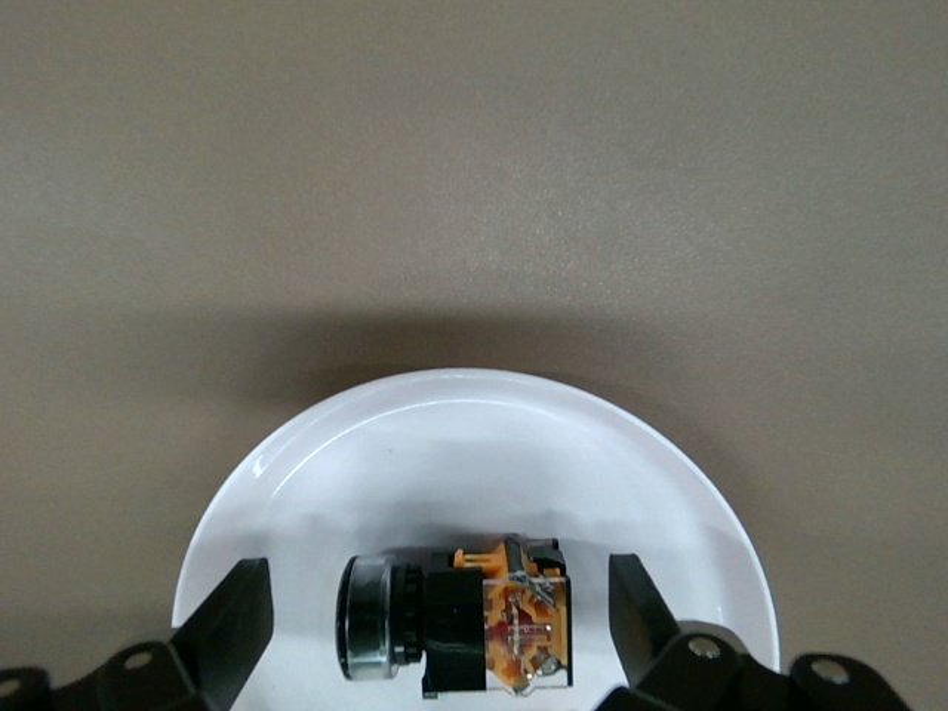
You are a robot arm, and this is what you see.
**What lateral and vertical jog brings the TCP onto the line toward the switch near (452, 616)?**
0.004 metres to the right; 0.015 metres down

